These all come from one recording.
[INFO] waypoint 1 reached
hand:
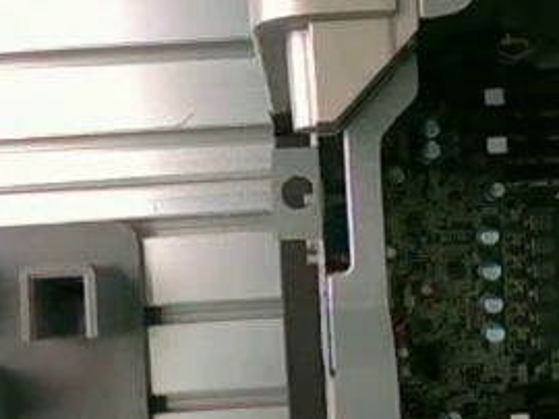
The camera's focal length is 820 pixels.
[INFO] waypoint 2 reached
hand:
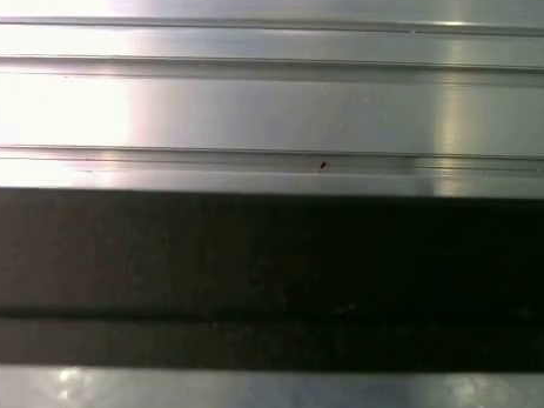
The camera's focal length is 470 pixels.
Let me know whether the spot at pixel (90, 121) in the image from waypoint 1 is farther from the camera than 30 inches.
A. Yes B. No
B
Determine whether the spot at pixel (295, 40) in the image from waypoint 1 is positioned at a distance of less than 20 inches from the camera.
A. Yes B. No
A
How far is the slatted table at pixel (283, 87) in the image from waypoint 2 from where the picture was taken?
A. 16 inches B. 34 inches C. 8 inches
C
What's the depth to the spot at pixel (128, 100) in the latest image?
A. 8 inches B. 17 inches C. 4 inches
A
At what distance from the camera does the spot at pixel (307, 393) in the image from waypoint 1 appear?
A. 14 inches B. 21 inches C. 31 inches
A
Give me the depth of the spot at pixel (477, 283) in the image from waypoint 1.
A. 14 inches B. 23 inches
A
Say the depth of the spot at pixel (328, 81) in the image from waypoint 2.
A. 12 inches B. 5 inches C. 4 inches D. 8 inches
D
